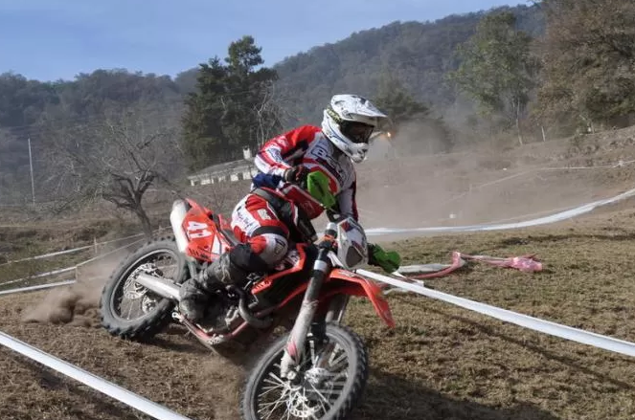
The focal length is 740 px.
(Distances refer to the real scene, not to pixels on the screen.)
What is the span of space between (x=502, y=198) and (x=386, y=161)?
15936 millimetres

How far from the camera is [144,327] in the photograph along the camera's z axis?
658 centimetres

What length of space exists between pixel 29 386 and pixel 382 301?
2.58 metres

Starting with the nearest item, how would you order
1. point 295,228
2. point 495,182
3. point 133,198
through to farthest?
point 295,228, point 133,198, point 495,182

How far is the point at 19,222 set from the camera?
145 ft

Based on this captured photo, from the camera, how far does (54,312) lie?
7516mm

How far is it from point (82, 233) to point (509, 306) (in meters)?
33.9

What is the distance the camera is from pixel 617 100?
32034 millimetres

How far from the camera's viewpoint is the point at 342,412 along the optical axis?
15.1 ft

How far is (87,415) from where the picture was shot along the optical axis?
5.02 m

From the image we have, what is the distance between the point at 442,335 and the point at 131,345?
10.5ft

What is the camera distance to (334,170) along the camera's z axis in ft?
19.6

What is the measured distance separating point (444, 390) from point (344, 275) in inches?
86.9

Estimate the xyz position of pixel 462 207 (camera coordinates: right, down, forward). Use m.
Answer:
(7.03, -0.13, 36.09)

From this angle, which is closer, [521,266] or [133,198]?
[521,266]

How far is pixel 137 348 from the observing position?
6.59m

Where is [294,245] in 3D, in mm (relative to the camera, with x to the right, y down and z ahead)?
(-180, 278, 5826)

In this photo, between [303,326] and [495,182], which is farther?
[495,182]

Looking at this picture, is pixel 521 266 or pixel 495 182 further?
pixel 495 182

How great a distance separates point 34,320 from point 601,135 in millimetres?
50454

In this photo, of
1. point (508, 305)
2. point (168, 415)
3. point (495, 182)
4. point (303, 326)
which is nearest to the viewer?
point (168, 415)

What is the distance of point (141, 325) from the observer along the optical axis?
6.59 metres

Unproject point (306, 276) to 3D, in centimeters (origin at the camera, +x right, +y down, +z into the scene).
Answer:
(-8, 50, 559)
